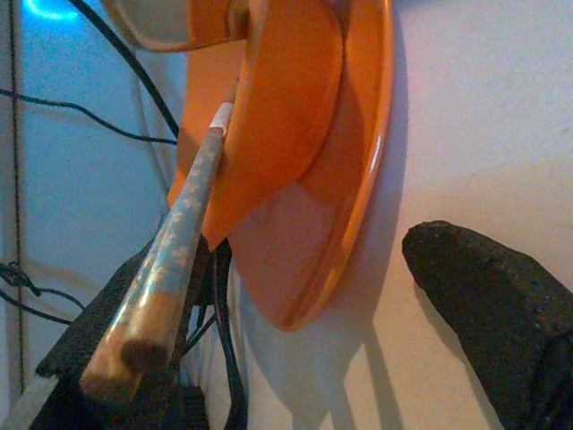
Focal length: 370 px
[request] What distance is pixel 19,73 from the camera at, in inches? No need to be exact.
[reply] 12
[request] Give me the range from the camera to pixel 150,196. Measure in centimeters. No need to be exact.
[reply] 38
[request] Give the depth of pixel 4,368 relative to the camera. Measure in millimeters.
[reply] 374
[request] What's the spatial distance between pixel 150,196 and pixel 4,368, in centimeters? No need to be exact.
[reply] 23
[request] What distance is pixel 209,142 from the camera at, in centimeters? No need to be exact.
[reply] 11
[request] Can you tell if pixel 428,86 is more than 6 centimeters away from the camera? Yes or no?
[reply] yes
